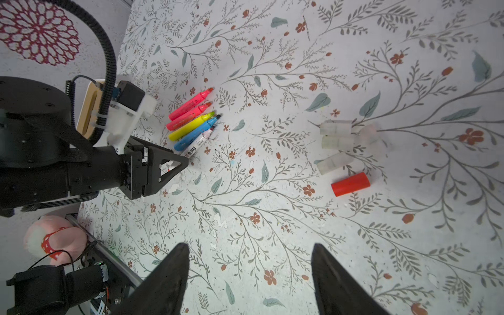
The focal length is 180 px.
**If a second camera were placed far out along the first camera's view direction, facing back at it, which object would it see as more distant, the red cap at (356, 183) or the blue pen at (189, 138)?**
The red cap.

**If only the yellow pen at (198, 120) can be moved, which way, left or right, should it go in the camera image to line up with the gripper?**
Right.

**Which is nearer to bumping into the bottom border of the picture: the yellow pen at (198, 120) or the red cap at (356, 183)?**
The red cap.

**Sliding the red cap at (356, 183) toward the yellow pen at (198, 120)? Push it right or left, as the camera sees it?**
Left.

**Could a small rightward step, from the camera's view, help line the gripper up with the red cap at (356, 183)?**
Yes.

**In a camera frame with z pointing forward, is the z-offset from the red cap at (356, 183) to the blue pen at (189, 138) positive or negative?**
Positive.

